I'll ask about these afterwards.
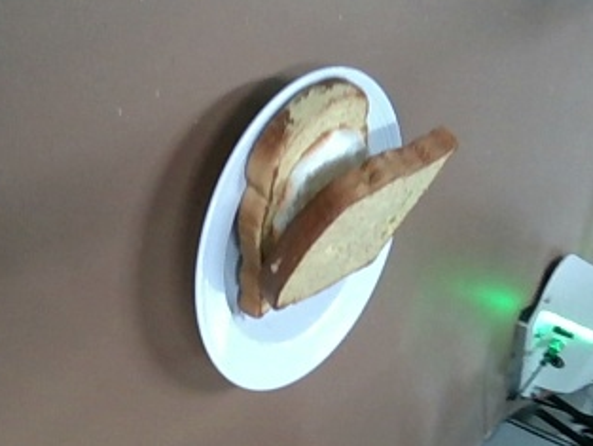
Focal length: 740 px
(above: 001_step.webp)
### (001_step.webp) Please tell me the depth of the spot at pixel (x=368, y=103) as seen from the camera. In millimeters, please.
From the lens, the spot at pixel (x=368, y=103) is about 472 millimeters away.

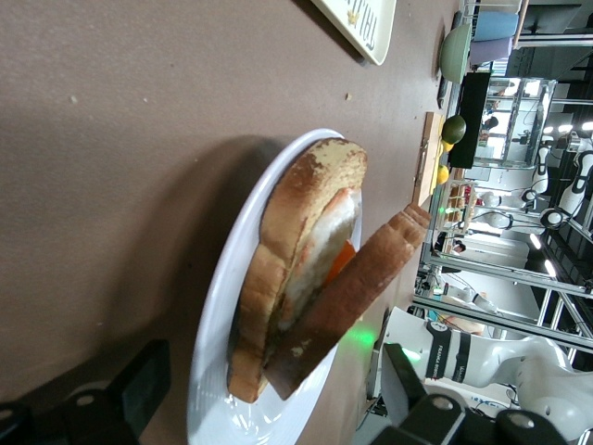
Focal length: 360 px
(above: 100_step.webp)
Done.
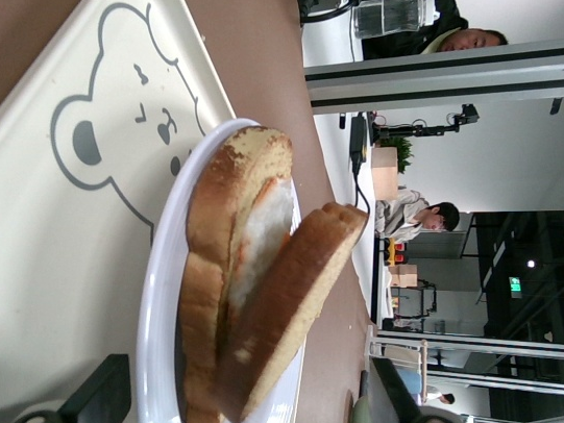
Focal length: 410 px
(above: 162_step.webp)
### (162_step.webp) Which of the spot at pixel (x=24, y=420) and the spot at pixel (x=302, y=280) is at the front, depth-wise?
Between the spot at pixel (x=24, y=420) and the spot at pixel (x=302, y=280), the one that comes first in depth is the spot at pixel (x=24, y=420).

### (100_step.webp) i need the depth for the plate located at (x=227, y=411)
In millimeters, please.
In camera coordinates, the plate located at (x=227, y=411) has a depth of 190 millimeters.

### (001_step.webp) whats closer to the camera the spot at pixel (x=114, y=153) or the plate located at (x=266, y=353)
Of the spot at pixel (x=114, y=153) and the plate located at (x=266, y=353), nearest the camera position is the spot at pixel (x=114, y=153).

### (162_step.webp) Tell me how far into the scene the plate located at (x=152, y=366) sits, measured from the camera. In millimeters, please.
The z-distance from the camera to the plate located at (x=152, y=366) is 138 millimeters.

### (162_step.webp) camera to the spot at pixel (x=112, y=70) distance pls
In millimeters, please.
Along the camera's viewing axis, the spot at pixel (x=112, y=70) is 171 millimeters out.

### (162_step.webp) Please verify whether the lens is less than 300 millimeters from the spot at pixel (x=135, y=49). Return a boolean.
true

